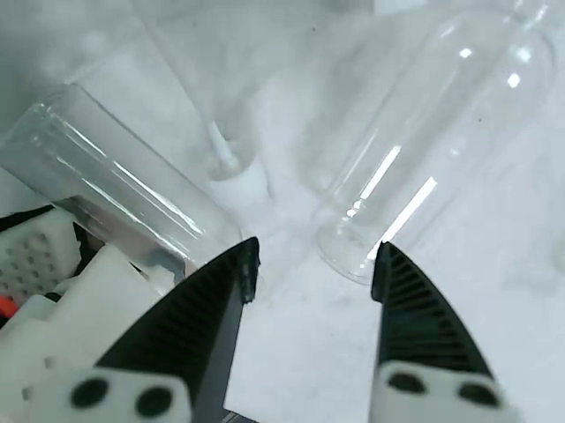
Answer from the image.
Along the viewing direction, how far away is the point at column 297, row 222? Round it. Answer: Roughly 19 cm from the viewpoint.
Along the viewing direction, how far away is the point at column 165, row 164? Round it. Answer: Roughly 18 cm from the viewpoint.
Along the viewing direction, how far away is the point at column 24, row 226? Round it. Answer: Roughly 19 cm from the viewpoint.
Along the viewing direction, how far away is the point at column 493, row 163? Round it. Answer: Roughly 17 cm from the viewpoint.
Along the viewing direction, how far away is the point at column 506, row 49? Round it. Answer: Roughly 15 cm from the viewpoint.
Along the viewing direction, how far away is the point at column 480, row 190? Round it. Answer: Roughly 17 cm from the viewpoint.
